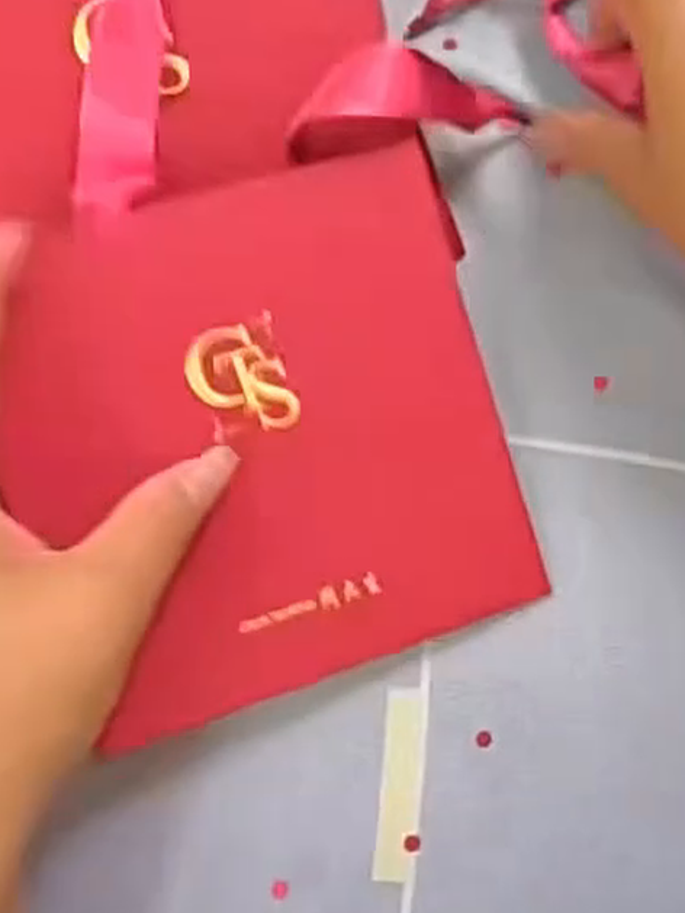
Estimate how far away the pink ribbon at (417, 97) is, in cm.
31.4
